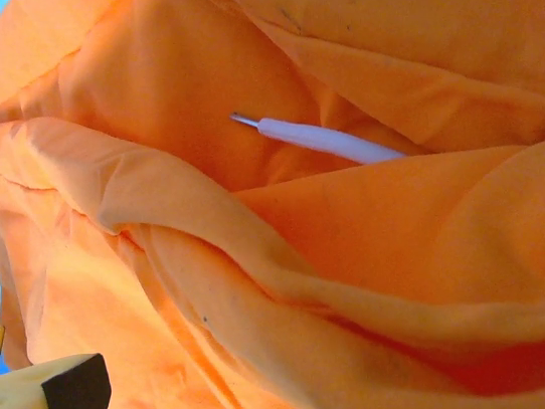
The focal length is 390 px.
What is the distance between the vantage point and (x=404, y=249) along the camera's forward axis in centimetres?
10.3

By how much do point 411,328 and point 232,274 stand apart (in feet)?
0.17

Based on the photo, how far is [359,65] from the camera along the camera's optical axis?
11.1 cm

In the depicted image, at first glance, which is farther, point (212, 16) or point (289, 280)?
point (212, 16)

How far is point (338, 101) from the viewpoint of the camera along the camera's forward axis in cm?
12.3

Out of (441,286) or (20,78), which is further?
(20,78)

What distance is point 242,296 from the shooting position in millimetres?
107

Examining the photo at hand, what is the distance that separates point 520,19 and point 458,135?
3.0 cm

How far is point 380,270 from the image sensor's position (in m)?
0.11

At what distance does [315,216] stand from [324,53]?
48 millimetres

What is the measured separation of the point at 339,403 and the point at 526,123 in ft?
0.26

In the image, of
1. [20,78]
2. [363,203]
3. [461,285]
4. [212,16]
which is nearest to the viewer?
[461,285]

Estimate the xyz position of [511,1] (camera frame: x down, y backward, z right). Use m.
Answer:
(-0.047, -0.087, 0.055)

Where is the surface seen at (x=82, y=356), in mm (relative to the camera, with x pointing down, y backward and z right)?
(34, -89, -43)

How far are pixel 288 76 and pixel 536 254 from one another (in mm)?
92

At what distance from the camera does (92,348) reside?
0.22 metres

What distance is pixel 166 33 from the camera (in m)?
0.15

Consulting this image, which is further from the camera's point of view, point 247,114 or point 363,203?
point 247,114

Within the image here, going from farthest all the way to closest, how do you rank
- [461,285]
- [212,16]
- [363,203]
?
[212,16], [363,203], [461,285]

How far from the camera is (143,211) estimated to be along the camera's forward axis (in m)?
0.13

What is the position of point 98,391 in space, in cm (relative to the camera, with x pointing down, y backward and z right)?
(4.4, -9.1, -4.1)

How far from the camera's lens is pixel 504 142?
0.10 m

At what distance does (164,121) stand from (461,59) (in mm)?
113
